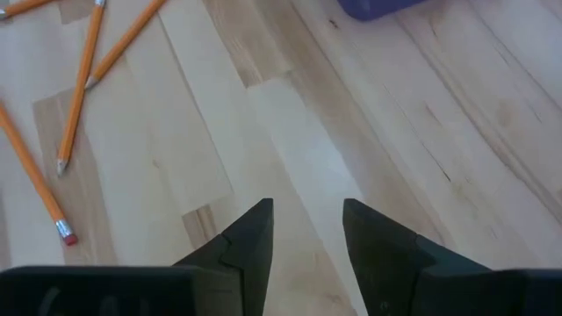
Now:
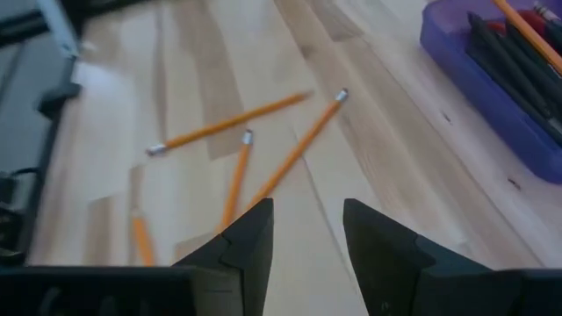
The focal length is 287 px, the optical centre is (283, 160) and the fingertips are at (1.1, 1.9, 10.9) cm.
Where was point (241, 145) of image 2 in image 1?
[93, 6]
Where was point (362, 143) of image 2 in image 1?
out of view
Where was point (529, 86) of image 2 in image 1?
out of view
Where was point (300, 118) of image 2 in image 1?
out of view
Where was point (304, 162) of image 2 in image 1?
[159, 20]
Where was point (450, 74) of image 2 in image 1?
out of view
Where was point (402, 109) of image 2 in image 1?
out of view
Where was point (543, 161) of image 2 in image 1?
[355, 2]
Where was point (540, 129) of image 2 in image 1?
out of view
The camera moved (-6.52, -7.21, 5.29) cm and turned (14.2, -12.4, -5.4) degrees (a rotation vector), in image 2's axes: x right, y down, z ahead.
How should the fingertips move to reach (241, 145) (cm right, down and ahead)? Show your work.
In image 1: (93, 6)
Lens distortion: small
Corrected for the turn = (93, 6) rotated by (-14.2, 12.4, 5.4) degrees = (194, 87)
Parallax in y = 87 - 145 = -58 px
Pixels from centre = 87 - 160 = -73 px
Depth = (focal length × move down - pixels from centre × move ahead) / parallax = (287 × (-7.21) - (-73) × 5.29) / (-58) = (-2069.27 - (-386.17)) / (-58) = -1683.1 / (-58) = 29.0 cm
Right of the camera = (x - centre x) × depth / focal length = (241 - 283) × 29.0 / 287 = -4.2 cm
Down from the camera = (y - centre y) × depth / focal length = (145 - 160) × 29.0 / 287 = -1.5 cm
Offset = (right, down, depth) - fingertips = (-4.2, -1.5, 29.0) - (1.1, 1.9, 10.9) = (-5.3, -3.4, 18.1) cm
Between the fingers? no
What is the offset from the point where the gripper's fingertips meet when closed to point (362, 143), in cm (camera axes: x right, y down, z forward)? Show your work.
In image 1: out of view, so can't triangulate
Estimated depth ≈ 26.6 cm
Right of the camera = (x - centre x) × depth / focal length = (362 - 283) × 26.6 / 287 = 7.3 cm
Down from the camera = (y - centre y) × depth / focal length = (143 - 160) × 26.6 / 287 = -1.6 cm
Offset = (right, down, depth) - fingertips = (7.3, -1.6, 26.6) - (1.1, 1.9, 10.9) = (6.2, -3.5, 15.7) cm
Between the fingers? no
